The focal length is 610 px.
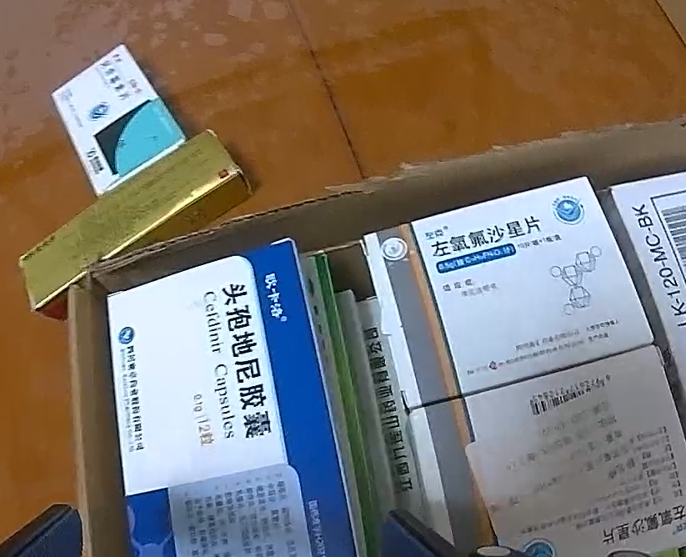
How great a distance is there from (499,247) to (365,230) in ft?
0.15

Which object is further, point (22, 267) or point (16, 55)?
point (16, 55)

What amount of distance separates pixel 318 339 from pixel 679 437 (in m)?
0.11

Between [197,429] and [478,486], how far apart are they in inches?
3.21

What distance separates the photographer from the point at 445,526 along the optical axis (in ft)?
0.52

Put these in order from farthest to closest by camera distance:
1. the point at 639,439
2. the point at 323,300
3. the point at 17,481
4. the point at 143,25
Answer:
the point at 143,25 > the point at 17,481 > the point at 323,300 > the point at 639,439

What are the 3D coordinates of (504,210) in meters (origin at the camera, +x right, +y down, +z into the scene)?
(0.052, -0.022, 0.194)

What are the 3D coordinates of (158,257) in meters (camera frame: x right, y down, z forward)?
(-0.060, -0.008, 0.199)

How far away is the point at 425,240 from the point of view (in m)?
0.19

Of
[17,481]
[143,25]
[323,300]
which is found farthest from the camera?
[143,25]

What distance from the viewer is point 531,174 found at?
197mm

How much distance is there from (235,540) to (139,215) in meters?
0.20

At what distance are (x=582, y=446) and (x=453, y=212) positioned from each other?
0.08 m

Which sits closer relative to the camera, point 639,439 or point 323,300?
point 639,439

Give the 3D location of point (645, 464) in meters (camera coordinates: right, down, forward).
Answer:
(0.087, 0.048, 0.155)

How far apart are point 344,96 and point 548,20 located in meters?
0.14

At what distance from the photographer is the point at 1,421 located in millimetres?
291

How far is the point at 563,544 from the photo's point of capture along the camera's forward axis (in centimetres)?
14.8

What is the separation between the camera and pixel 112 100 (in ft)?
1.15

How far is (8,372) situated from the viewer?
0.30 metres

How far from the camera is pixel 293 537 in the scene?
155 millimetres

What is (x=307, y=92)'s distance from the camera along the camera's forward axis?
346 millimetres

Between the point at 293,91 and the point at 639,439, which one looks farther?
the point at 293,91
